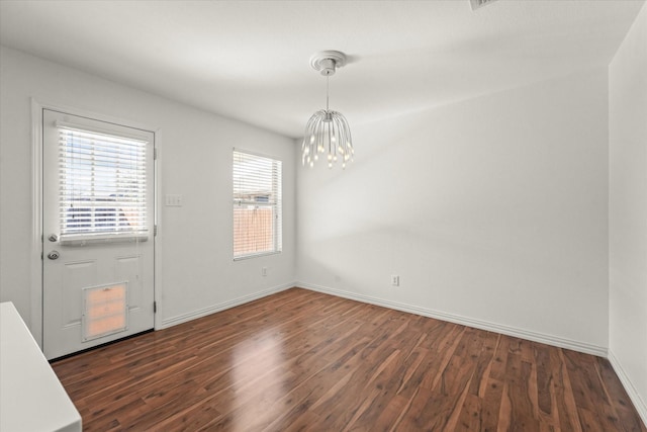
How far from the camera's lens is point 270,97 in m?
3.29

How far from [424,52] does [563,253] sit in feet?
7.45

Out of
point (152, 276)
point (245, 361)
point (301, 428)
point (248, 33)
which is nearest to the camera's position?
point (301, 428)

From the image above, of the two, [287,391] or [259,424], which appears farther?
[287,391]

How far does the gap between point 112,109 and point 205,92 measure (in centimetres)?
88

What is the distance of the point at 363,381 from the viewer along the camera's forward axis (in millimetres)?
2271

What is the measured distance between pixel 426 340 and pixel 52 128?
392 cm

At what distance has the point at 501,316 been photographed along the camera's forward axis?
3.17m

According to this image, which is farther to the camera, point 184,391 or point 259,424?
point 184,391

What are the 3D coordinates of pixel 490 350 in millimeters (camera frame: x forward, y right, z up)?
(2787, 1566, -1258)

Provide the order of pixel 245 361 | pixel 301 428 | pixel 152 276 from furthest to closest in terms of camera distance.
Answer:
1. pixel 152 276
2. pixel 245 361
3. pixel 301 428

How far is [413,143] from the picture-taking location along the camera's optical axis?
12.3 ft

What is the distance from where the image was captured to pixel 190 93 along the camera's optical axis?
3.17 m

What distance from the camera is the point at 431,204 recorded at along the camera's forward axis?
363 centimetres

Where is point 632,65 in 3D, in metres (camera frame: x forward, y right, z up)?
(2.10, 2.18, 1.06)

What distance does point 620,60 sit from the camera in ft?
7.68

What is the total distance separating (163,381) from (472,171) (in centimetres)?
354

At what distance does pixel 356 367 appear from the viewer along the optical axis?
2.48 m

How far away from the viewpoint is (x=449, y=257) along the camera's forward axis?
3.51 meters

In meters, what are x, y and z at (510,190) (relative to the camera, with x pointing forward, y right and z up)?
(3.10, 1.94, 0.26)

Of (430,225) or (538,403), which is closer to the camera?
(538,403)

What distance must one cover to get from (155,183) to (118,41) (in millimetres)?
1398

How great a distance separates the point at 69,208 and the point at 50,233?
243 millimetres
